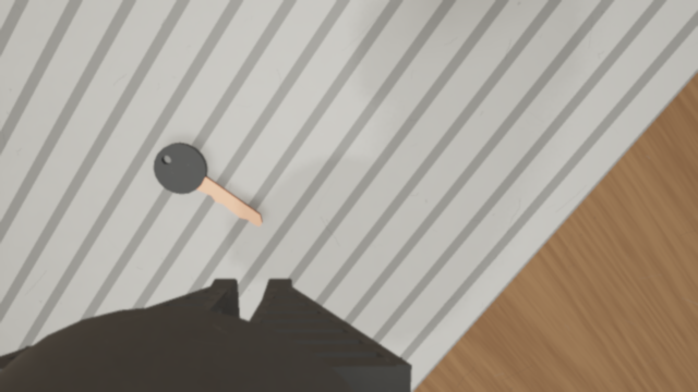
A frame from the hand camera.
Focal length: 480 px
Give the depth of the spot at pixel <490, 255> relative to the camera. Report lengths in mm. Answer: around 227 millimeters
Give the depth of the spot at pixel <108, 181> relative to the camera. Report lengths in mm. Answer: around 215 millimeters
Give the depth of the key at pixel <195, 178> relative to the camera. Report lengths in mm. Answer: around 211 millimeters
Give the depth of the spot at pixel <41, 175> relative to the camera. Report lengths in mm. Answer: around 214 millimeters
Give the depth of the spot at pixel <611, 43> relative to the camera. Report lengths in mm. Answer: around 201 millimeters
